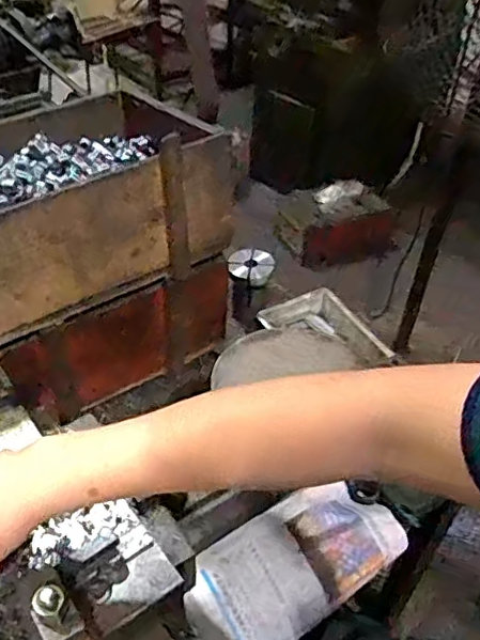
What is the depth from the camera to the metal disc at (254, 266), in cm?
90.7
